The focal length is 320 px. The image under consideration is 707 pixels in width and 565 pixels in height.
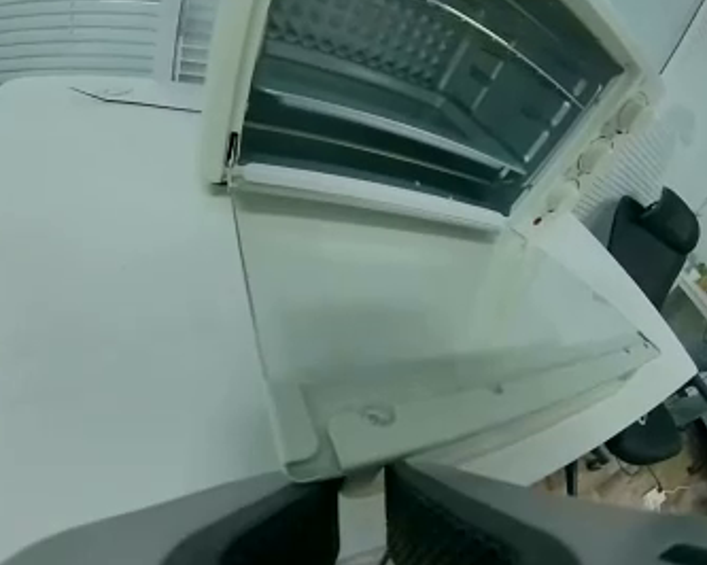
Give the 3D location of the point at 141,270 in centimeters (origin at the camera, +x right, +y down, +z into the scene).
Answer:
(-13.2, -0.9, 17.9)

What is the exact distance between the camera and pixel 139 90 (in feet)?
1.21

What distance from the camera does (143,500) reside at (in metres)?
0.10

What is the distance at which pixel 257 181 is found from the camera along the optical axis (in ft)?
0.79

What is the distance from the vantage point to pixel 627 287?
0.54 m

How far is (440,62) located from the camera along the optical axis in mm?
427

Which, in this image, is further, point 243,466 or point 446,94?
point 446,94

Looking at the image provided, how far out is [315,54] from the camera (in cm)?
36.1

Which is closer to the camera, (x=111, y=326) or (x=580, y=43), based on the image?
(x=111, y=326)

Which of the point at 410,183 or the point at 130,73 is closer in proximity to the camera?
the point at 410,183

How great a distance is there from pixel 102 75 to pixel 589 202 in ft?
4.18

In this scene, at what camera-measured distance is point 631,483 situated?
4.160 feet

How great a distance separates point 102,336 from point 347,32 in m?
0.44

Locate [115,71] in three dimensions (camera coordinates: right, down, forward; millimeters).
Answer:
(-369, -338, 388)

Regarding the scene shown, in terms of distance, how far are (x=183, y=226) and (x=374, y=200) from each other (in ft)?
0.51

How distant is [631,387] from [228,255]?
43.0 cm

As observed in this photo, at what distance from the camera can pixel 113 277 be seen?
0.17 meters
